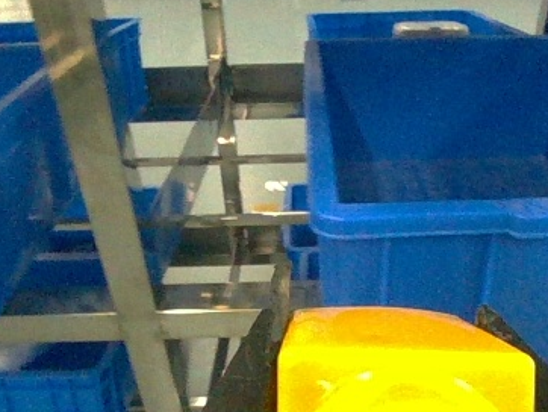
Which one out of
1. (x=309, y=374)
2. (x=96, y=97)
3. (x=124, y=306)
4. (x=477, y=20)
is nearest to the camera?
(x=309, y=374)

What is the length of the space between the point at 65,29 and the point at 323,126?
7.91 inches

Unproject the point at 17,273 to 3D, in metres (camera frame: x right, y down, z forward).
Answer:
(-0.246, 0.065, 0.603)

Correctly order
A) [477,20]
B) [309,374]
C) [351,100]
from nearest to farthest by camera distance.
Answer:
[309,374] → [351,100] → [477,20]

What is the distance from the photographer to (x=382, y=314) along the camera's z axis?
3.48 inches

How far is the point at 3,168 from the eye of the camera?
1.877 ft

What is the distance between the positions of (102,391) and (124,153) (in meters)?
0.488

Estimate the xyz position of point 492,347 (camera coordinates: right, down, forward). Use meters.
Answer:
(0.028, 0.018, 0.075)

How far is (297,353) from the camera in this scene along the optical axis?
75 mm

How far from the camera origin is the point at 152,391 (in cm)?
63.8

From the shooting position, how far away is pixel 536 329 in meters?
0.397

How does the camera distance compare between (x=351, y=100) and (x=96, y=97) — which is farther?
(x=351, y=100)

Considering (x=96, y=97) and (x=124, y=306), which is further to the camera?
(x=124, y=306)

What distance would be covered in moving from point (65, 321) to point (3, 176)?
0.146 m

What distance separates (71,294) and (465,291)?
38.0 centimetres

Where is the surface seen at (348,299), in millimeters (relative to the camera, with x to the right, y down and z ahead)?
(49, 60, 393)

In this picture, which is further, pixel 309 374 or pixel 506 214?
pixel 506 214

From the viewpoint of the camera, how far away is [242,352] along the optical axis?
77 mm

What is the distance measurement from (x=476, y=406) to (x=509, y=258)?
320 millimetres

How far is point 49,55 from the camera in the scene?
16.71 inches

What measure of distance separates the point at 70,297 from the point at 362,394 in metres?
0.562

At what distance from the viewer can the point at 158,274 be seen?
0.581m

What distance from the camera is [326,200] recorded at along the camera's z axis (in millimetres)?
373
